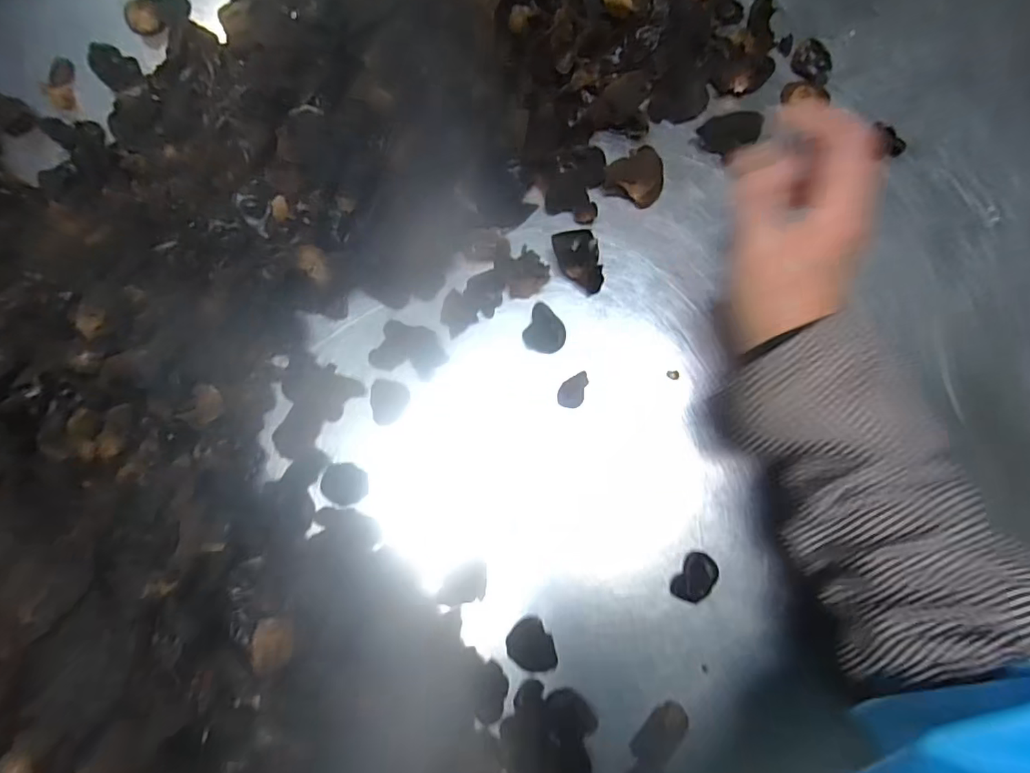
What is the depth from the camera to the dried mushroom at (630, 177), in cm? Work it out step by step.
Opposite edges: (641, 145), (641, 209)
Physical size across the line of sight ≈ 5.1 cm
Size in pixels = 209 - 145 = 64 px
Focal length ≈ 550 px
Depth = focal length * physical size / size in pixels = 550 * 5.1 / 64 = 43.8 cm
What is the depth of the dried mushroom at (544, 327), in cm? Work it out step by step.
Opposite edges: (544, 302), (544, 354)
Physical size across the line of sight ≈ 4.0 cm
Size in pixels = 354 - 302 = 52 px
Depth = focal length * physical size / size in pixels = 550 * 4.0 / 52 = 42.3 cm
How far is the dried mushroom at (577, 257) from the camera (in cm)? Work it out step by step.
Opposite edges: (578, 229), (589, 295)
Physical size across the line of sight ≈ 5.3 cm
Size in pixels = sqrt((589 - 578)^2 + (295 - 229)^2) = 67 px
Depth = focal length * physical size / size in pixels = 550 * 5.3 / 67 = 43.5 cm
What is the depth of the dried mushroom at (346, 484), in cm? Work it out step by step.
Opposite edges: (319, 484), (368, 484)
Physical size across the line of sight ≈ 3.6 cm
Size in pixels = 368 - 319 = 49 px
Depth = focal length * physical size / size in pixels = 550 * 3.6 / 49 = 40.4 cm
